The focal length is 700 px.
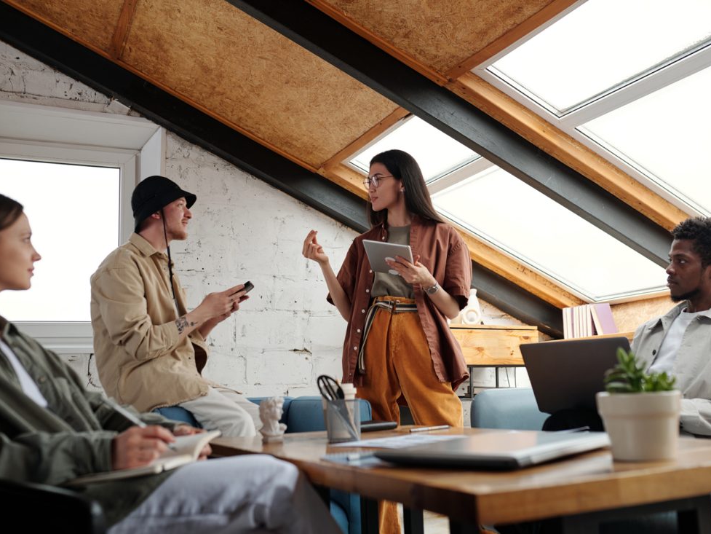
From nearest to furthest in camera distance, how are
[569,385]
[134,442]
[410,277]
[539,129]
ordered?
[134,442]
[569,385]
[410,277]
[539,129]

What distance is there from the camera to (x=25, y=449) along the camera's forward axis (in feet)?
3.44

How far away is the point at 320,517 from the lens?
1.11 metres

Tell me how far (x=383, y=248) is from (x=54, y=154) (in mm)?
2466

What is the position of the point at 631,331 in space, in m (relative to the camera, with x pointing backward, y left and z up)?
(-4.02, -1.58, -0.37)

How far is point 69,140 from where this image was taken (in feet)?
13.0

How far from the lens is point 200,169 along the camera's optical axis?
4.06 m

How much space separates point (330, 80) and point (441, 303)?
140 cm

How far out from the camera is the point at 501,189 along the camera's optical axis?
3.77 metres

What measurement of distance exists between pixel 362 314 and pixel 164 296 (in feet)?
2.38

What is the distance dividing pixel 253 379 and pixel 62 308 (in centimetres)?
114

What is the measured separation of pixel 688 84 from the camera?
8.78 ft

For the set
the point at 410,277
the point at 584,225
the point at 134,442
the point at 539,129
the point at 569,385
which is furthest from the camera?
the point at 584,225

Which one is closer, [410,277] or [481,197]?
[410,277]

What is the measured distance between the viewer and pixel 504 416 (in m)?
2.17

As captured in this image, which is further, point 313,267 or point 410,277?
point 313,267

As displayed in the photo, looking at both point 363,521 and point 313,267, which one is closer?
point 363,521

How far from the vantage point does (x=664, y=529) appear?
5.18 feet

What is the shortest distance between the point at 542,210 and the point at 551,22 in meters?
1.42

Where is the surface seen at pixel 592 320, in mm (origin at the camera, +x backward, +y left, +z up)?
(-4082, -1386, -315)

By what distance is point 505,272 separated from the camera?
14.5 ft

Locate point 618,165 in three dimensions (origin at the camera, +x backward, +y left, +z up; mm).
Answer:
(-3157, -1190, 460)

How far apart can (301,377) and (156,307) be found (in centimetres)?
178
